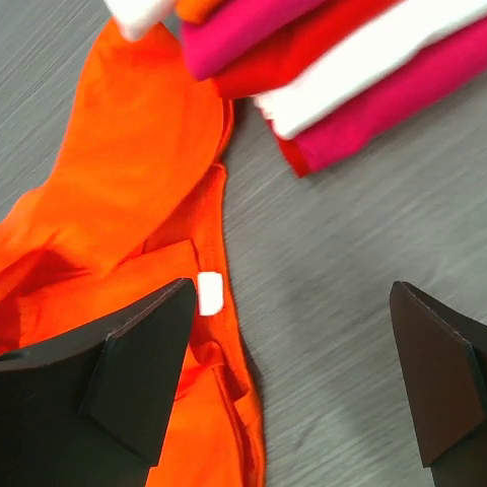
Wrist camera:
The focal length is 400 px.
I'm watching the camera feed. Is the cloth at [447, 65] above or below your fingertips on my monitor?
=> The cloth at [447, 65] appears above the fingertips in the shot.
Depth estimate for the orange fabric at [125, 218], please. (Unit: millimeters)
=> 254 mm, roughly.
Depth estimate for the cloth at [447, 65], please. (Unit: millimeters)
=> 169 mm, roughly.
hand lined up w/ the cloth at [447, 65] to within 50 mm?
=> no
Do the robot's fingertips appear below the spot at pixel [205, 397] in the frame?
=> No.
